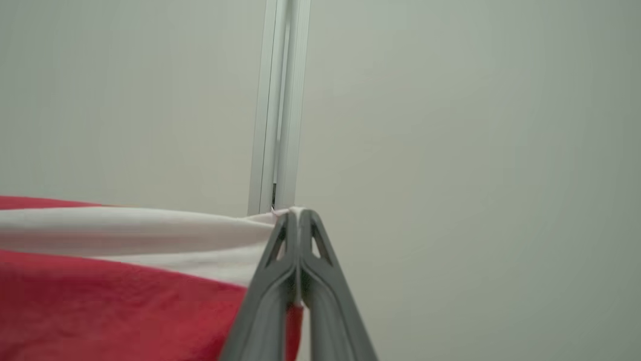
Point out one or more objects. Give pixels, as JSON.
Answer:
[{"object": "garment", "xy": [58, 291]}]

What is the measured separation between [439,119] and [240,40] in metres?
0.330

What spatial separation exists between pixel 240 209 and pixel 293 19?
0.313 metres

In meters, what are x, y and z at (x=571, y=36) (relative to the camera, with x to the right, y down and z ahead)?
(0.359, -0.206, 0.454)

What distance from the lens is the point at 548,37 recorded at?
457 mm

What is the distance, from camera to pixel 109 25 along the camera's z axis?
1.589 feet

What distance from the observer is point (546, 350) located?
1.380 ft

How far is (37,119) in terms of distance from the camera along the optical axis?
0.476 meters

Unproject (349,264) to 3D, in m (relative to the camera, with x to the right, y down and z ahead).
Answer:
(0.042, 0.126, 0.451)

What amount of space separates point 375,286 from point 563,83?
394 mm

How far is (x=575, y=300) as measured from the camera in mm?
423

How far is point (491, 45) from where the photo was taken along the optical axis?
1.521ft

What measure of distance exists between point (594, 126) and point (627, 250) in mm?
176

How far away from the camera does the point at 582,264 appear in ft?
1.396

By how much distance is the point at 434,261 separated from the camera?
0.443 meters
